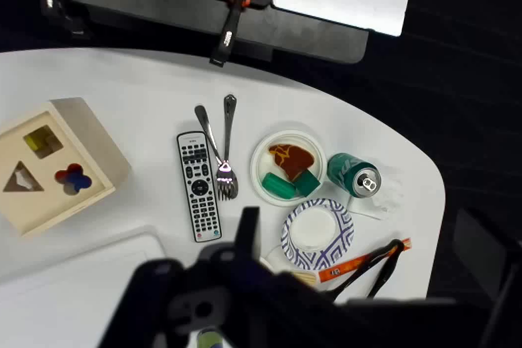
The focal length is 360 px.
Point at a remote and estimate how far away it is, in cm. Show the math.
Location: (192, 140)
Opposite edges: (185, 188), (213, 184)
Apparent size = sqrt((213 - 185)^2 + (188 - 184)^2) = 28 px
Physical size ≈ 4.9 cm
Depth = focal length * physical size / apparent size = 360 * 4.9 / 28 = 63.0 cm
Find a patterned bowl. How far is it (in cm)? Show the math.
Location: (317, 229)
Opposite edges: (290, 260), (344, 206)
Apparent size = sqrt((344 - 290)^2 + (260 - 206)^2) = 76 px
Physical size ≈ 15.1 cm
Depth = focal length * physical size / apparent size = 360 * 15.1 / 76 = 71.5 cm
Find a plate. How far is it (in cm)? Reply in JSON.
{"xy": [291, 136], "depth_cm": 68.5}
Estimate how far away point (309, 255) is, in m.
0.746
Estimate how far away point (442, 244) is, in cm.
186.0
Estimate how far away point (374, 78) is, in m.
1.541
